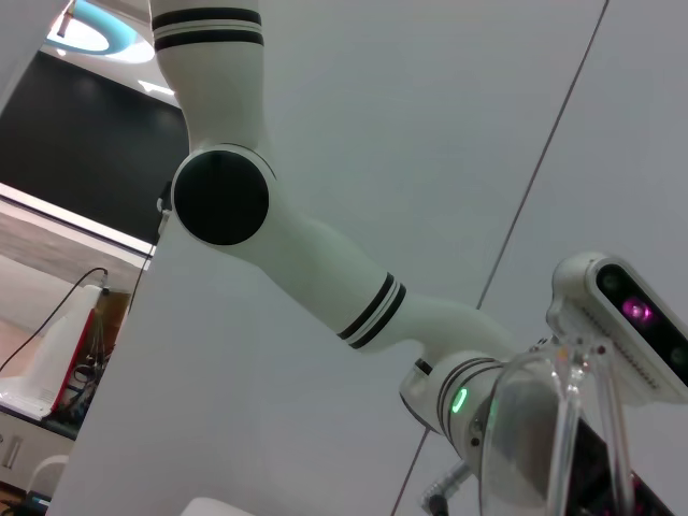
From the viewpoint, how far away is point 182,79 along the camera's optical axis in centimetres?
38.8

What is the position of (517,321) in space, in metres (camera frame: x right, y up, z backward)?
(0.198, -0.073, -0.774)

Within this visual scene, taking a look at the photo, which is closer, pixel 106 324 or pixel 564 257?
pixel 564 257

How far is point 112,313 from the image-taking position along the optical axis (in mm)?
2132

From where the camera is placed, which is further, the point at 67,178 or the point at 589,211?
the point at 67,178

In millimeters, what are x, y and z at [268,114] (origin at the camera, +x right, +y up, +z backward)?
(-99, 175, -782)

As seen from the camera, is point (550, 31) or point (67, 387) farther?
point (67, 387)

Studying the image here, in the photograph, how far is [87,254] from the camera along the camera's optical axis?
5870 millimetres

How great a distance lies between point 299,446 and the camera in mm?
779

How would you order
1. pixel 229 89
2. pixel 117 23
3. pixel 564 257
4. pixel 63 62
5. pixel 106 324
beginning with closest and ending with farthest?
pixel 229 89 → pixel 564 257 → pixel 106 324 → pixel 117 23 → pixel 63 62

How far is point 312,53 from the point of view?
779mm

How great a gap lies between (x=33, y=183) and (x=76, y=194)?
34.9cm

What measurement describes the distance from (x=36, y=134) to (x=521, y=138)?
17.497ft

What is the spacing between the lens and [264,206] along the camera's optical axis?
0.399m

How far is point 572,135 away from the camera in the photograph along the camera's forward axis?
0.775 metres

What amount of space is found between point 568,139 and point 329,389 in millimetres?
411

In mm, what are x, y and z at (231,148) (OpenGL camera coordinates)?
(-72, 67, -394)

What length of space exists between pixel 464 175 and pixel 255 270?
276 millimetres

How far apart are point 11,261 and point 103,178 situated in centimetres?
96.3

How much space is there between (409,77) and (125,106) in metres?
4.983

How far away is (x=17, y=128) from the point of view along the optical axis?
5.273 m

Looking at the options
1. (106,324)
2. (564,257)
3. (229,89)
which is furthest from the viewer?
(106,324)

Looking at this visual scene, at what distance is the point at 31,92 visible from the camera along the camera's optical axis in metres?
5.273
